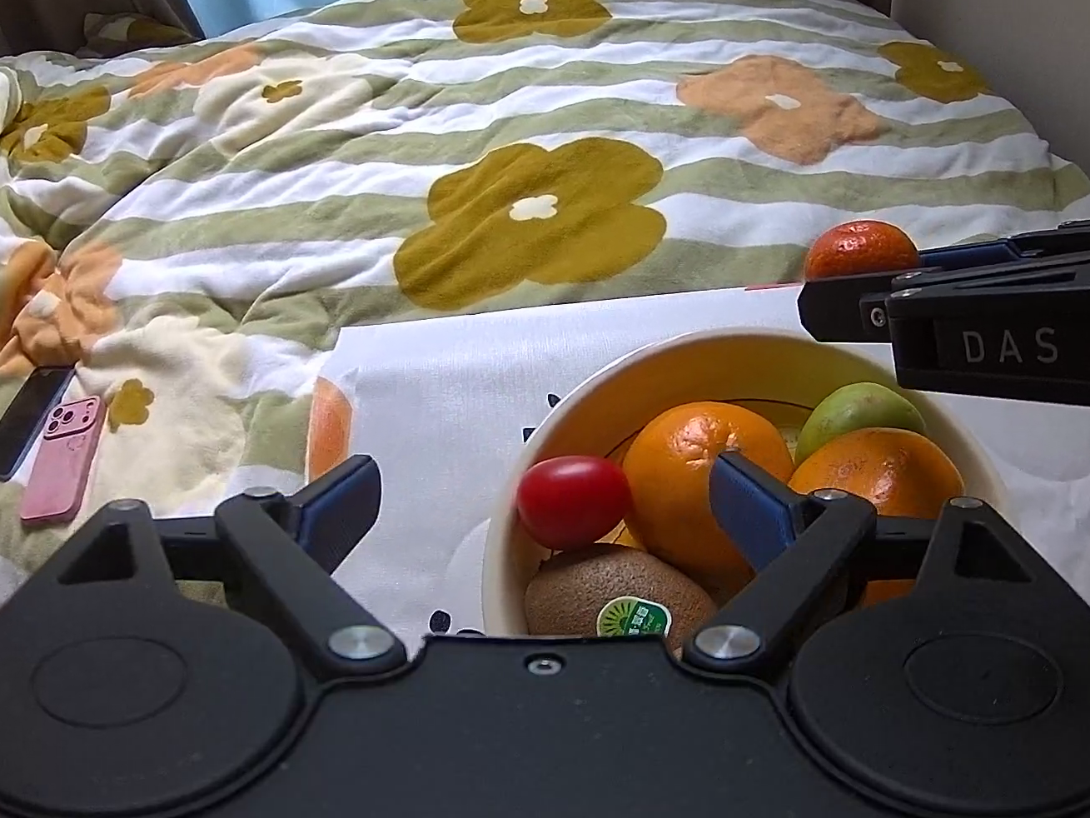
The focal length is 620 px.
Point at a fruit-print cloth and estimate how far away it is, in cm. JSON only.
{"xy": [430, 396], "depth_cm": 27.0}
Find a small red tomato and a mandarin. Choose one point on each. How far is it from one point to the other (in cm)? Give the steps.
Small red tomato: pixel (574, 500), depth: about 18.8 cm
Mandarin: pixel (861, 250), depth: about 17.0 cm
Difference across the image: about 11.6 cm
Depth difference = 18.8 - 17.0 = 1.8 cm
Straight-line distance = sqrt(difference across the image^2 + depth difference^2) = sqrt(11.6^2 + 1.8^2) = 11.7 cm
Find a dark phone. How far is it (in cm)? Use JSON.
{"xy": [27, 425], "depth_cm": 46.8}
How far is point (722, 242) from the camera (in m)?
0.576
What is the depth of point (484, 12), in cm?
96.7
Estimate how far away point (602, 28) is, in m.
0.915
